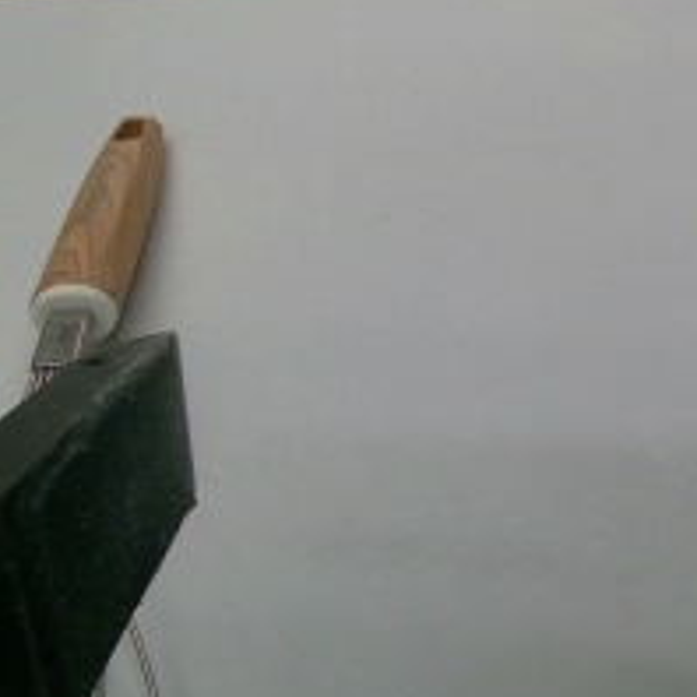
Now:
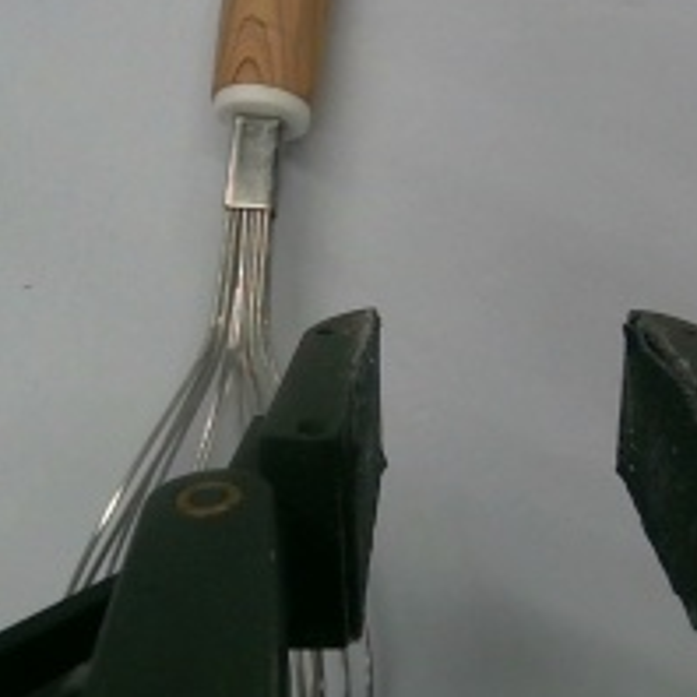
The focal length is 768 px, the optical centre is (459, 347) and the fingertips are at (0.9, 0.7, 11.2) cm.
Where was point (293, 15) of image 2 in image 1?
[103, 246]
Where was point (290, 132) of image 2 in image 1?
[98, 328]
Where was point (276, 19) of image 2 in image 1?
[86, 248]
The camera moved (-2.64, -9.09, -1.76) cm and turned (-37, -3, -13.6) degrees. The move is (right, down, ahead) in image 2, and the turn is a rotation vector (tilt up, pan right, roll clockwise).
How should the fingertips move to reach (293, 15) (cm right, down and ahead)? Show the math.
Match in image 1: (103, 246)
Lens distortion: small
Without the rotation = (103, 246) rotated by (37, 3, 13.6) degrees = (131, -522)
Parallax in y = -522 - 15 = -537 px
Pixels from centre = -522 - 347 = -869 px
Depth = (focal length * move down - pixels from centre * move ahead) / parallax = (768 * (-9.09) - (-869) * (-1.76)) / (-537) = (-6981.12 - 1529.44) / (-537) = -8510.56 / (-537) = 15.8 cm
Right of the camera = (x - centre x) * depth / focal length = (293 - 459) * 15.8 / 768 = -3.4 cm
Down from the camera = (y - centre y) * depth / focal length = (15 - 347) * 15.8 / 768 = -6.8 cm
Offset = (right, down, depth) - fingertips = (-3.4, -6.8, 15.8) - (0.9, 0.7, 11.2) = (-4.3, -7.5, 4.6) cm
Between the fingers? no
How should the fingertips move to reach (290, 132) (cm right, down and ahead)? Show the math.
Match in image 1: (98, 328)
Lens distortion: small
Without the rotation = (98, 328) rotated by (37, 3, 13.6) degrees = (131, -369)
Parallax in y = -369 - 132 = -501 px
Pixels from centre = -369 - 347 = -716 px
Depth = (focal length * move down - pixels from centre * move ahead) / parallax = (768 * (-9.09) - (-716) * (-1.76)) / (-501) = (-6981.12 - 1260.16) / (-501) = -8241.28 / (-501) = 16.4 cm
Right of the camera = (x - centre x) * depth / focal length = (290 - 459) * 16.4 / 768 = -3.6 cm
Down from the camera = (y - centre y) * depth / focal length = (132 - 347) * 16.4 / 768 = -4.6 cm
Offset = (right, down, depth) - fingertips = (-3.6, -4.6, 16.4) - (0.9, 0.7, 11.2) = (-4.5, -5.3, 5.2) cm
Between the fingers? no
